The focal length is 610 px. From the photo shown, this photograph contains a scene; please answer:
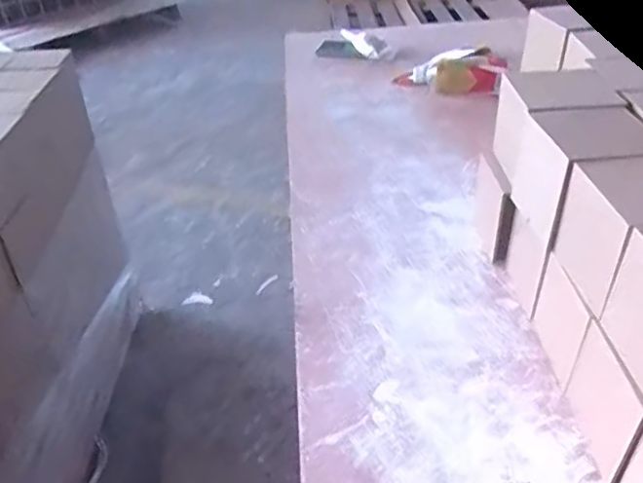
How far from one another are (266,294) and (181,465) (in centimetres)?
54.4

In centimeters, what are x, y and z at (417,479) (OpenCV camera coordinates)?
(8.8, 21.8, 56.3)

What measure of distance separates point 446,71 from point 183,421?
100.6 cm

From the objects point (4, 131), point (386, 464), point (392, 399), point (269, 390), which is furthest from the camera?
point (269, 390)

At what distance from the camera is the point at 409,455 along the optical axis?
1.914ft

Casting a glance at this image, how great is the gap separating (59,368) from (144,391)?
401 mm

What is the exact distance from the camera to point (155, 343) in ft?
5.593

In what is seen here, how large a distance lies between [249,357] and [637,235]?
49.06 inches

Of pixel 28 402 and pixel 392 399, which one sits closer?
pixel 392 399

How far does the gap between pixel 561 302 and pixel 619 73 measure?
0.307m

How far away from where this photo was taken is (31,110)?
1.099 metres

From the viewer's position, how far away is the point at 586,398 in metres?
0.597

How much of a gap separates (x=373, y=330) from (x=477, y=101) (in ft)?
2.039

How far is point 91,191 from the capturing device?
1.339 m

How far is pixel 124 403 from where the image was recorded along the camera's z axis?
152.5cm

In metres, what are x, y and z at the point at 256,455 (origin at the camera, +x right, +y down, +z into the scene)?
(-0.149, 0.491, 1.409)

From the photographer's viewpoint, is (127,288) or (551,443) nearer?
(551,443)

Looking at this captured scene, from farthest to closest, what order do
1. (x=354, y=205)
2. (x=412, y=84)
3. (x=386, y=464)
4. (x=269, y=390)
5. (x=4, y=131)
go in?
1. (x=269, y=390)
2. (x=412, y=84)
3. (x=4, y=131)
4. (x=354, y=205)
5. (x=386, y=464)

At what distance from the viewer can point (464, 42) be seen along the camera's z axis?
140.9 centimetres

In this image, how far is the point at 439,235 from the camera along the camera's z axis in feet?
2.825

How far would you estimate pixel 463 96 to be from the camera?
1.175 meters

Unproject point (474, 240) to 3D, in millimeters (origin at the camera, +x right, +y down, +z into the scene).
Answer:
(209, -2, 838)

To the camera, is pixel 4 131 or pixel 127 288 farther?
pixel 127 288
